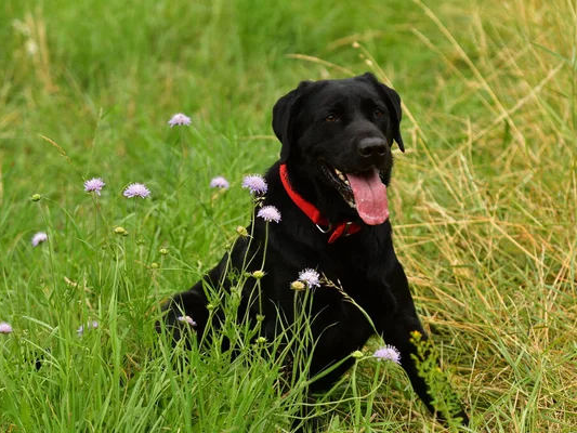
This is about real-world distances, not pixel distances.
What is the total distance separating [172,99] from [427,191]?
12.5 ft

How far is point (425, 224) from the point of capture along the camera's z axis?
797 cm

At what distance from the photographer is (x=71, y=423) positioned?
472cm

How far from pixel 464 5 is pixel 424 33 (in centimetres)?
74

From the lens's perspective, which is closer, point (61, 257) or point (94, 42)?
point (61, 257)

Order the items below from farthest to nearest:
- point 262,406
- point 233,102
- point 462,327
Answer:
point 233,102
point 462,327
point 262,406

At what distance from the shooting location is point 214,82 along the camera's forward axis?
1244cm

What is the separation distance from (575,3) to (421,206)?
1879 millimetres

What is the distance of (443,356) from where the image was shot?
7.06 metres

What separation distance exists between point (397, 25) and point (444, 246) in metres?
5.39

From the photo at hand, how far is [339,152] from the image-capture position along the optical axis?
589 cm

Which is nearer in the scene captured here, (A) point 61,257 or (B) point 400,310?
(B) point 400,310

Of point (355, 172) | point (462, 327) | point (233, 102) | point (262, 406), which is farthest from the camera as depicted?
point (233, 102)

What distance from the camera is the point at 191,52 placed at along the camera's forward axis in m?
13.2

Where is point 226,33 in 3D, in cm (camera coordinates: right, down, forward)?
(-44, -132, 1337)

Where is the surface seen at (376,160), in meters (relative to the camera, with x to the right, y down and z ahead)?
(0.28, -0.18, 5.85)

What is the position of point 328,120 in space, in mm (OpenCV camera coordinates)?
(132, -315, 6125)

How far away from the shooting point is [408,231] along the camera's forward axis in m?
8.58

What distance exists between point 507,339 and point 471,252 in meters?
1.32

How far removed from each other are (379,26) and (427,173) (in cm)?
478

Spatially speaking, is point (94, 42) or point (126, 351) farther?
point (94, 42)

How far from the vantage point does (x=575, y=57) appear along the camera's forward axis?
29.0 feet

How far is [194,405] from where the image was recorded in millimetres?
5165
